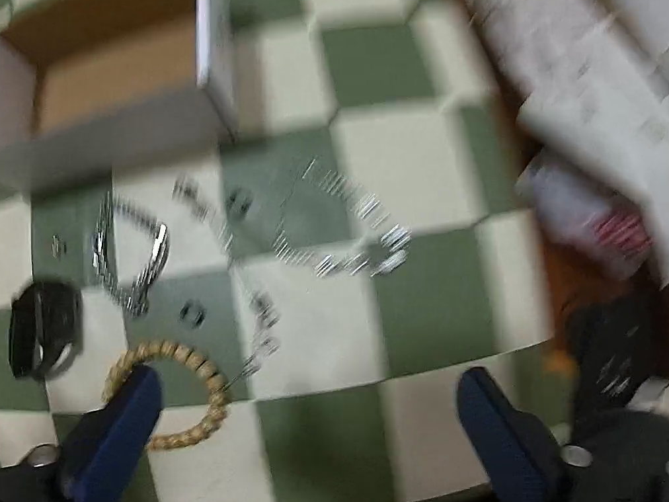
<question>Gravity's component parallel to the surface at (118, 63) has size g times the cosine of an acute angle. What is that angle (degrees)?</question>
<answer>89 deg.</answer>
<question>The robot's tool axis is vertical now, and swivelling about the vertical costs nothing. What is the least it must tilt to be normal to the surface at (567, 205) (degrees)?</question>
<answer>60 deg.</answer>
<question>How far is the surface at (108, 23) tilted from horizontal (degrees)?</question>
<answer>86 deg.</answer>
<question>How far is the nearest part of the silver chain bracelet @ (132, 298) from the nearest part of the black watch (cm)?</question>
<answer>1.6 centimetres.</answer>
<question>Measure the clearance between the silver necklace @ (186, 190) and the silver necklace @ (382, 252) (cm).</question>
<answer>1.8 centimetres.</answer>
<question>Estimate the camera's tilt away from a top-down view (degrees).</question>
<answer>8 deg.</answer>
